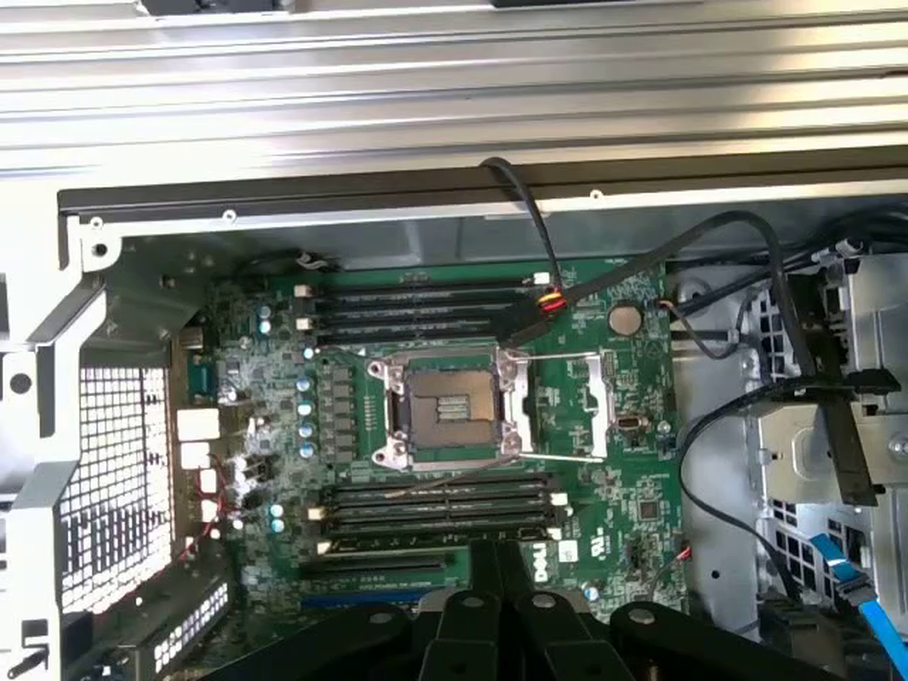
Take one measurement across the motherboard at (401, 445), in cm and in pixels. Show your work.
True size ~ 28.8 cm
Edge pixels: (220, 452), (674, 436)
Size in the image = sqrt((674 - 220)**2 + (452 - 436)**2) = 454 px
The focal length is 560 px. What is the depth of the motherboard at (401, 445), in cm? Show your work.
Distance from the camera = focal length * true size / size in the image = 560 * 28.8 / 454 = 35.5 cm
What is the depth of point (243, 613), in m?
0.350
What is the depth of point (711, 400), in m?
0.374
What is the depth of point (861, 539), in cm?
28.6
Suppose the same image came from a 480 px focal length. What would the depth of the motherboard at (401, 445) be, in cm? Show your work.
Distance from the camera = focal length * true size / size in the image = 480 * 28.8 / 454 = 30.4 cm
